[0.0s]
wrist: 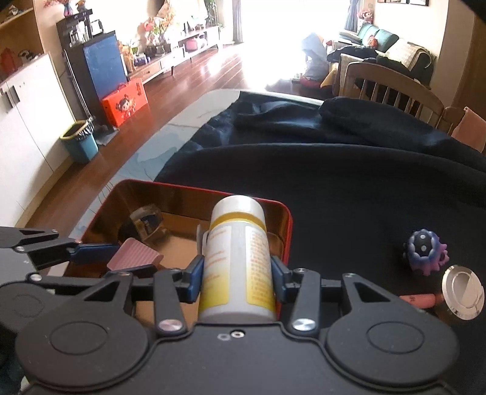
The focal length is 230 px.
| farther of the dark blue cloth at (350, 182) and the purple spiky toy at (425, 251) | dark blue cloth |
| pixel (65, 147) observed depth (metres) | 1.370 |
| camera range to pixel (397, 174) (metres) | 0.259 |
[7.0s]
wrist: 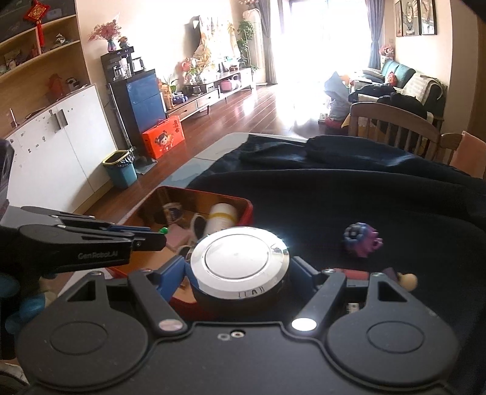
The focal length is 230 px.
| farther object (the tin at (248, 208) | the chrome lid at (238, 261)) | tin |
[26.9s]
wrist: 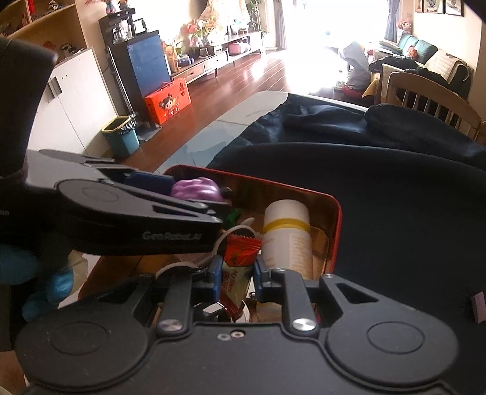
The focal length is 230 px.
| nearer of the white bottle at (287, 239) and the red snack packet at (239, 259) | red snack packet |
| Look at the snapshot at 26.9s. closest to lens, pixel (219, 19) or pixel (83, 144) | pixel (83, 144) |
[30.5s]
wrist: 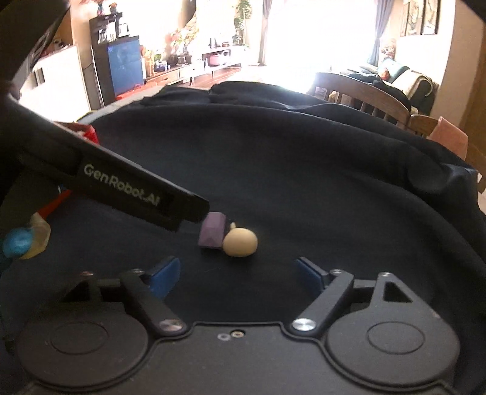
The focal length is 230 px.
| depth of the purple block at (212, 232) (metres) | 0.207 |
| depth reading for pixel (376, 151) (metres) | 0.280 |
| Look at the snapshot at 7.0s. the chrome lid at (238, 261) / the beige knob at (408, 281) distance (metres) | 0.273 |
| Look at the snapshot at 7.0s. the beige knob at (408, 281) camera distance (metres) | 0.240 |
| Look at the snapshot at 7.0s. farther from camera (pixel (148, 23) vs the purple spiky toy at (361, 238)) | pixel (148, 23) |
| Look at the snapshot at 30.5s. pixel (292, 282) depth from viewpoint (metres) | 0.195 |
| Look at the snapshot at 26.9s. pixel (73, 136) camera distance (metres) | 1.313 |
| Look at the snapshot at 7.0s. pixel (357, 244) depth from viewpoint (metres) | 0.284 |
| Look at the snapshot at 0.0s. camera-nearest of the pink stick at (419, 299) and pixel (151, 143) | pink stick at (419, 299) |
